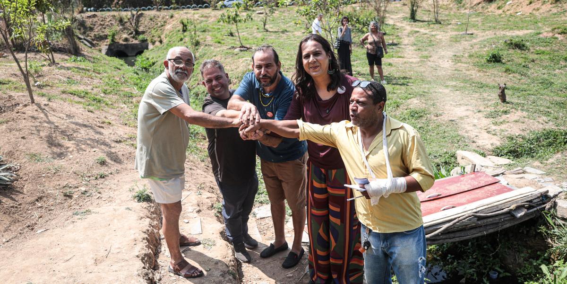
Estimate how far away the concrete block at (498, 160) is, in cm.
598.0
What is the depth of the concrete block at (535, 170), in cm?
534.0
